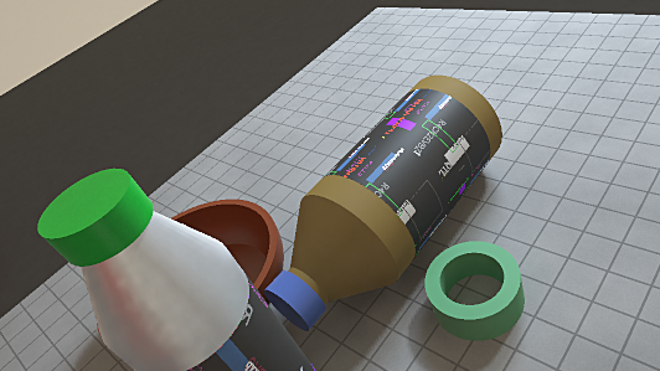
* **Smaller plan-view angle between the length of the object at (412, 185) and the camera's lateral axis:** 48 deg
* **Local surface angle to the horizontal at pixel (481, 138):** 77 deg
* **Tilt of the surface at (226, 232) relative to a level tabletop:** 53 deg
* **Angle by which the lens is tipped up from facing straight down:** 53 deg
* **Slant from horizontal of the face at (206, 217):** 82 deg
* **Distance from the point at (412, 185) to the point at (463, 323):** 3in
